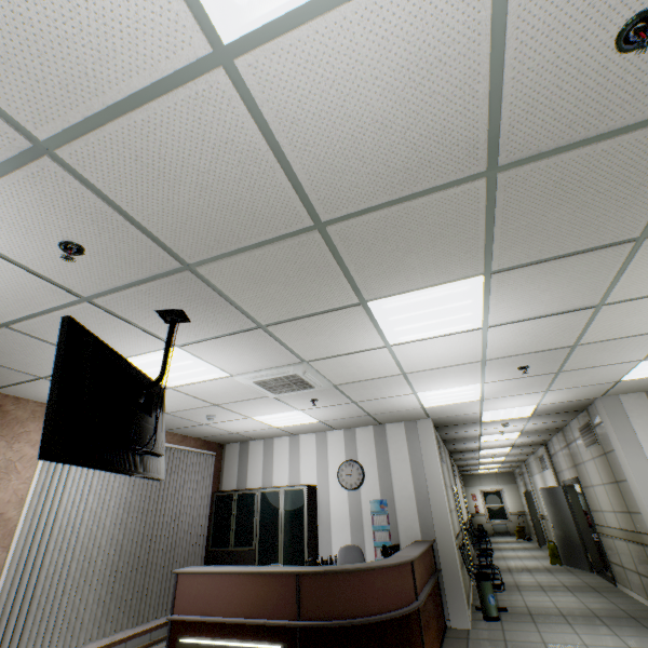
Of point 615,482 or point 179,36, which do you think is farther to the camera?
point 615,482

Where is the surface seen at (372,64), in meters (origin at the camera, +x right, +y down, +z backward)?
(0.19, -1.04, -1.36)

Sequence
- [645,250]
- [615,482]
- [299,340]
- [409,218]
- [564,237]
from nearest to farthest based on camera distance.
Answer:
[409,218] < [564,237] < [645,250] < [299,340] < [615,482]

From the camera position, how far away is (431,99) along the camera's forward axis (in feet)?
4.91

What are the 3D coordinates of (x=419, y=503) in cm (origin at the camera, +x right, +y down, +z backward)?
(180, 338, -655)

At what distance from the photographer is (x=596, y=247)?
8.11 ft

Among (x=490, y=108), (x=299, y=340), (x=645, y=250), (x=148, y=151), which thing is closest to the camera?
(x=490, y=108)

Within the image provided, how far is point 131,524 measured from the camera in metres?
5.85

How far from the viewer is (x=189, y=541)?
22.4ft

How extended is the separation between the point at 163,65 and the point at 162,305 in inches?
74.6

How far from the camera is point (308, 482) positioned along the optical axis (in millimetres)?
7477

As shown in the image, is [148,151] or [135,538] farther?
[135,538]

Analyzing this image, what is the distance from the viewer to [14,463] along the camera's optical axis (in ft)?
15.1

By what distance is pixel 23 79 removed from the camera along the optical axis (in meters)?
1.36

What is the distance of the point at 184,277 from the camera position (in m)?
2.55

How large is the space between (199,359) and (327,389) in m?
1.95

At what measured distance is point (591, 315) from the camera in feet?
11.2

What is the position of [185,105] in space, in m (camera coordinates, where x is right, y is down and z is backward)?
(-0.60, -0.94, -1.48)

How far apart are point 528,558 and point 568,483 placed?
13.8 feet

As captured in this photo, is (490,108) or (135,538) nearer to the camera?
(490,108)

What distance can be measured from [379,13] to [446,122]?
0.55 m

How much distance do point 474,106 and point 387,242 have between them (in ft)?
3.02

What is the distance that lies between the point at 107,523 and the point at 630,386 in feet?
28.4
